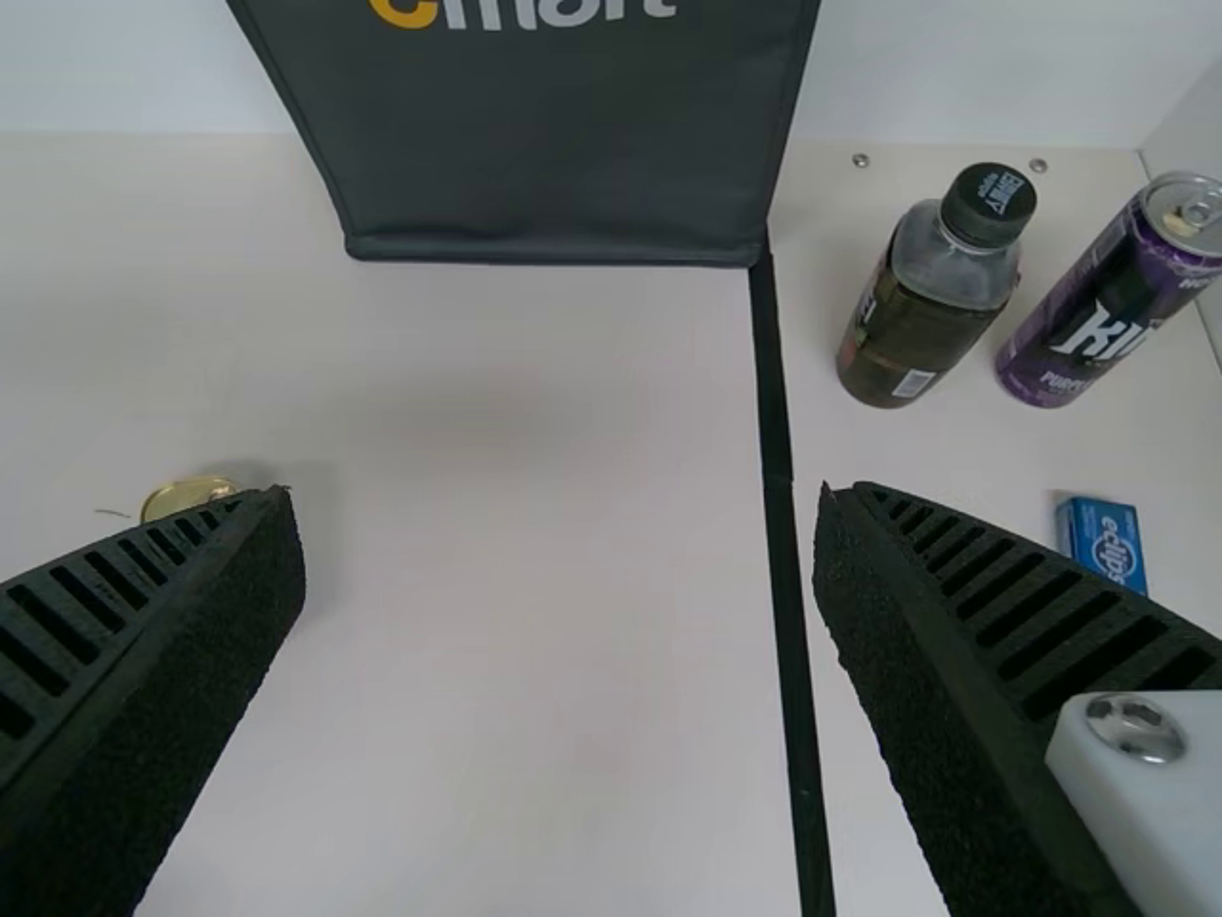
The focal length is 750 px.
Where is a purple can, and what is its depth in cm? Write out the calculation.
Location: (1156, 256)
Edges: (1082, 255), (1155, 328)
Span in pixels = sqrt((1155 - 1082)^2 + (328 - 255)^2) = 103 px
Real span ≈ 5.6 cm
Distance from the camera = focal length * real span / span in pixels = 750 * 5.6 / 103 = 40.8 cm
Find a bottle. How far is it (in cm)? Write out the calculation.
Location: (944, 277)
Edges: (883, 258), (996, 314)
Span in pixels = sqrt((996 - 883)^2 + (314 - 258)^2) = 126 px
Real span ≈ 6.5 cm
Distance from the camera = focal length * real span / span in pixels = 750 * 6.5 / 126 = 38.7 cm
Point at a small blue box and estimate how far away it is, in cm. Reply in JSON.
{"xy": [1096, 530], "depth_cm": 43.9}
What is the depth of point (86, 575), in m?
0.09
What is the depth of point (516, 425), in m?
0.49
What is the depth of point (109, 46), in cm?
52.7
